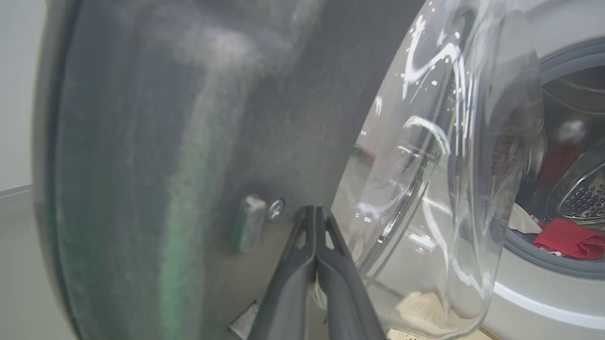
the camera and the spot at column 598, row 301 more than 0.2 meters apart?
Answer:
Yes
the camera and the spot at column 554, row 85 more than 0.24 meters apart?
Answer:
Yes
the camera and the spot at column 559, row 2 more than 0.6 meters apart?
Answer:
No
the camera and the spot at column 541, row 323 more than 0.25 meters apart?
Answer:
Yes
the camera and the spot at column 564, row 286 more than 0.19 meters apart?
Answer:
Yes
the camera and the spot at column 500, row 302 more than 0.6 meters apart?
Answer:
No
